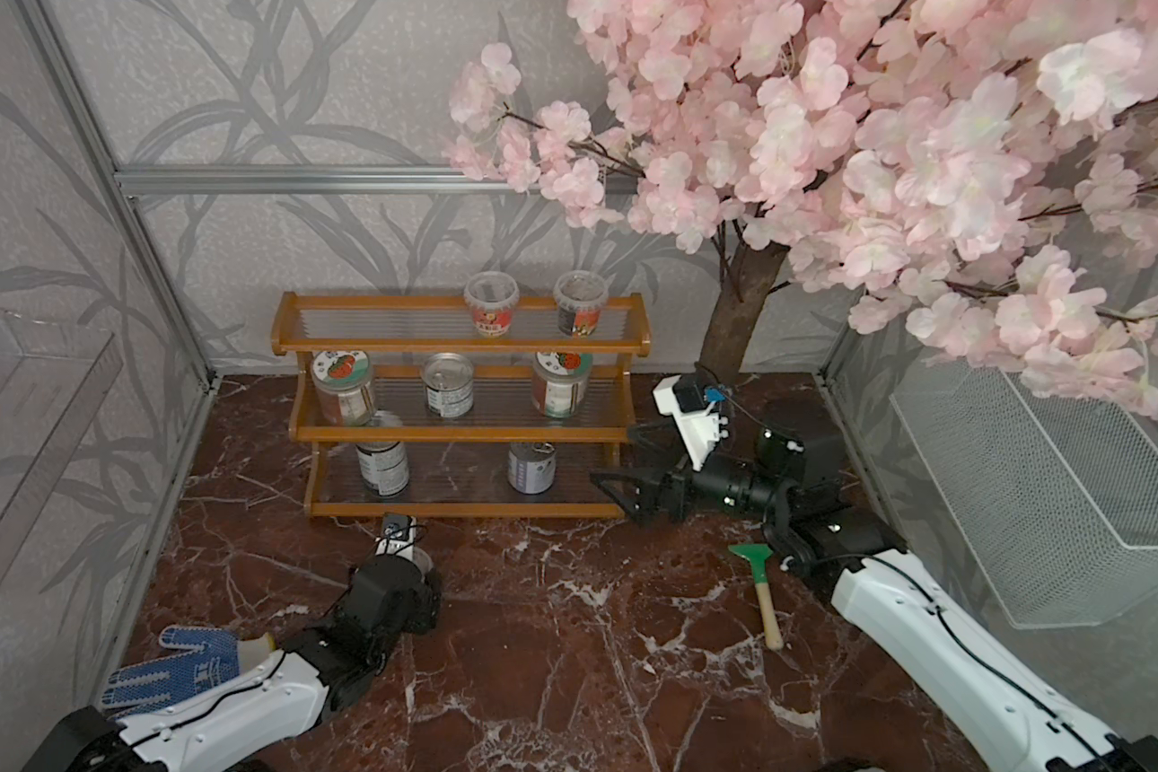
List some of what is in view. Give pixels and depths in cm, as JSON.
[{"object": "green scraper wooden handle", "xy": [773, 634], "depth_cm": 89.7}]
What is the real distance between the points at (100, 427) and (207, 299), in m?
0.29
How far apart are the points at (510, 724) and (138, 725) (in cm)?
48.4
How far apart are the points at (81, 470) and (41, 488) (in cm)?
28.3
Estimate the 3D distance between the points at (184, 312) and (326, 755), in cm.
76.2
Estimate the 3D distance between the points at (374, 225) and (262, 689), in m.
0.73
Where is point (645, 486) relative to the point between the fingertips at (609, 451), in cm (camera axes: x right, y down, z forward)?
1.8, 3.0, -9.6
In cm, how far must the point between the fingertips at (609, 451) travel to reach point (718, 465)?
12.3
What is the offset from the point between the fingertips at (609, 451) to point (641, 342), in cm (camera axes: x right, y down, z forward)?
6.2, -13.6, 11.3
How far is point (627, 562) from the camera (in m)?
0.98
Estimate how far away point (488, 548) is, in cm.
99.6
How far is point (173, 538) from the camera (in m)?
1.01
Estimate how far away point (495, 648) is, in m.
0.90
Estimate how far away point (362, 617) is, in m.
0.66
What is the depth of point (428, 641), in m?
0.90
